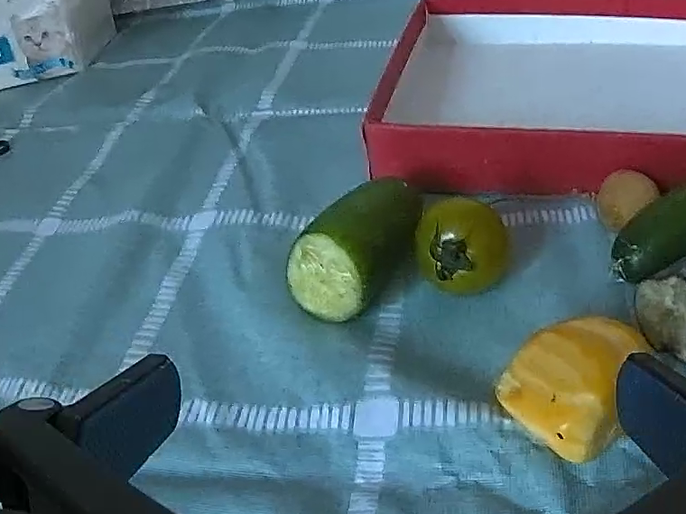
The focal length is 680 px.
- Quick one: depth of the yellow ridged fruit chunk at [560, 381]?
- 18.0 centimetres
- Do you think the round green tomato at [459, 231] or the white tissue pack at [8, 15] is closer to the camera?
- the round green tomato
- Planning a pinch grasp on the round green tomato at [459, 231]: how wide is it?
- 3.3 centimetres
